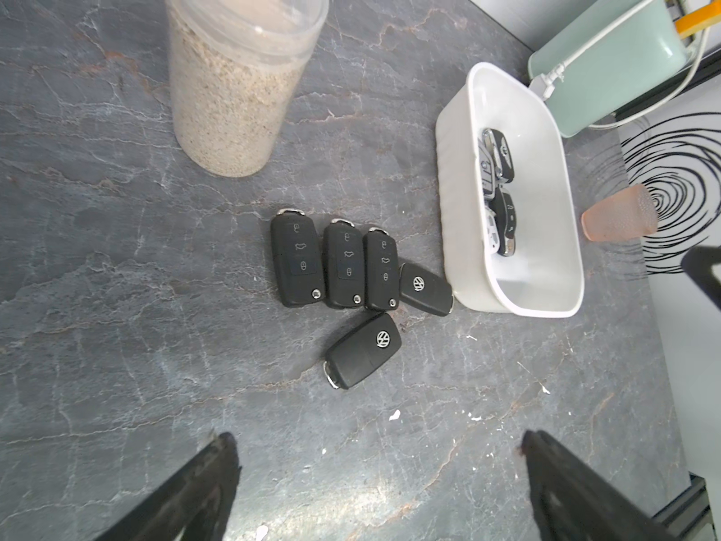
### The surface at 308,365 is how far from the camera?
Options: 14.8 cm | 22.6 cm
22.6 cm

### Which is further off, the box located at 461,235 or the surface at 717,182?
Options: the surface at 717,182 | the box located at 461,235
the surface at 717,182

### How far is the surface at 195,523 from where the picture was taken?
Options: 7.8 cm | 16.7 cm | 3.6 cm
7.8 cm

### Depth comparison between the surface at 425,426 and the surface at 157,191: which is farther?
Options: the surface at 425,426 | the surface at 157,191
the surface at 425,426

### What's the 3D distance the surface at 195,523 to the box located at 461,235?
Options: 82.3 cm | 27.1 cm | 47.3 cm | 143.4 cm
27.1 cm

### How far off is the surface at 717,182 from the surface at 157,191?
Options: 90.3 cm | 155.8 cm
90.3 cm

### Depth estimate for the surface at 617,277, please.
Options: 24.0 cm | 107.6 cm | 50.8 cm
50.8 cm

